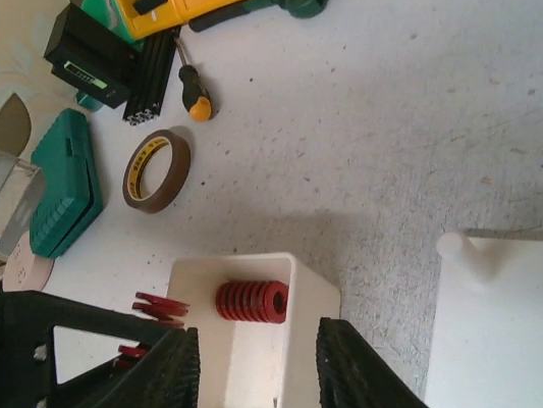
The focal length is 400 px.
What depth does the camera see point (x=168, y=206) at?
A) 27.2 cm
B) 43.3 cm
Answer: B
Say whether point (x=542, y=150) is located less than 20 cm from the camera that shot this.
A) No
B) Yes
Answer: A
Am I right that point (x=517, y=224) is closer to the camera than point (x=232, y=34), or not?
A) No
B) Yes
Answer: B
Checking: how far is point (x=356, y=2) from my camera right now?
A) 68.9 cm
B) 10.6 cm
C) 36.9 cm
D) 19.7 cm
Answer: C
